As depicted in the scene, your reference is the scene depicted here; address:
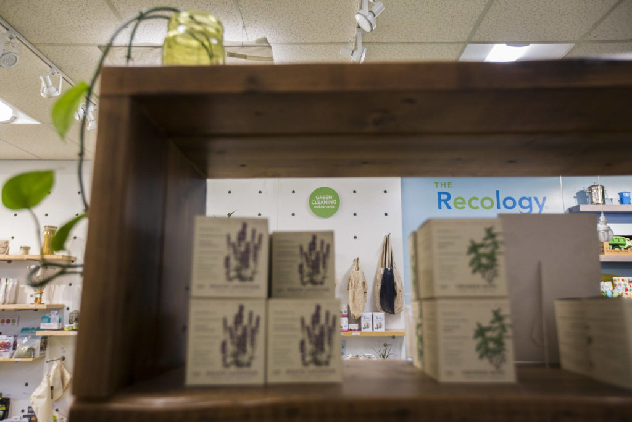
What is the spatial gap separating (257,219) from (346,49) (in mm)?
2204

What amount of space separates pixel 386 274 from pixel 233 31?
9.63ft

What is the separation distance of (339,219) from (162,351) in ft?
13.6

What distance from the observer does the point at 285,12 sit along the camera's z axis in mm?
2449

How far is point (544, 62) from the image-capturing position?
698mm

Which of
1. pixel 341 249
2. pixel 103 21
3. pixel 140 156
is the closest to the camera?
pixel 140 156

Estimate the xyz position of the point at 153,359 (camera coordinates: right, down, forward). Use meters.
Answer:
(-0.31, 0.28, 0.80)

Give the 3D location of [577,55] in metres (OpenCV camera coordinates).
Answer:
(1.86, -1.11, 2.98)

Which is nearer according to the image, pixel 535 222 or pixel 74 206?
pixel 535 222

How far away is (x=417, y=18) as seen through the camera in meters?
2.49

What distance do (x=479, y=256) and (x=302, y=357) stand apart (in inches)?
14.3

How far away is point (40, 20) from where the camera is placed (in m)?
2.48

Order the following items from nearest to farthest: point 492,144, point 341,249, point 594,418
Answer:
point 594,418
point 492,144
point 341,249

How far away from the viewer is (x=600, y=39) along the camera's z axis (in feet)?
8.92

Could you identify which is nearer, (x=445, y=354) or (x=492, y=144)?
(x=445, y=354)

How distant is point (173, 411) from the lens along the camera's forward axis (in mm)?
619

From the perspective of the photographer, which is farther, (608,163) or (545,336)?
(608,163)

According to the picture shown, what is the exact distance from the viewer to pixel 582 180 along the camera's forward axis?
5.00 meters

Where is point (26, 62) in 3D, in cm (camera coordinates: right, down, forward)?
(-202, -104, 293)

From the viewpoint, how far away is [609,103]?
2.47 ft

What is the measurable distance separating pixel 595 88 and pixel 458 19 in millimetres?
2082

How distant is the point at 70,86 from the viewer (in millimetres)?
3418

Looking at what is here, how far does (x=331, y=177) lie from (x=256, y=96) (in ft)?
1.50
